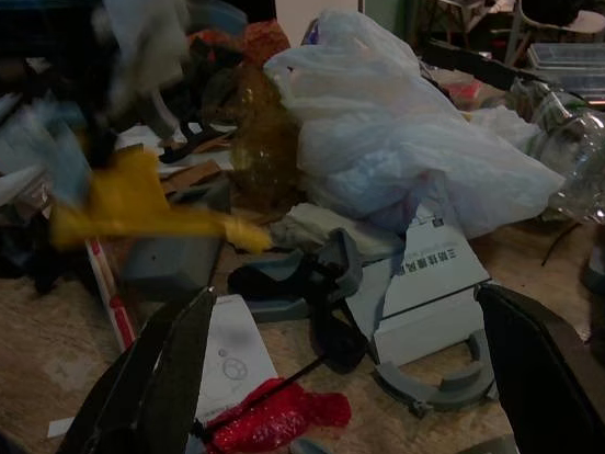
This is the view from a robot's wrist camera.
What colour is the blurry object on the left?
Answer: Yellow
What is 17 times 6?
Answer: 102
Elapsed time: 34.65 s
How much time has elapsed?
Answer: 34.65 s
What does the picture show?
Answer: A messy table covered with a whitish plastic bag, grey curved parts, papers, a shiny red item and other clutter, with dark gripper fingers at the lower edges.
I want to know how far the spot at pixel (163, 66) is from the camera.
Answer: Around 21.2 cm.
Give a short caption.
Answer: A cluttered workbench seen between gripper jaws
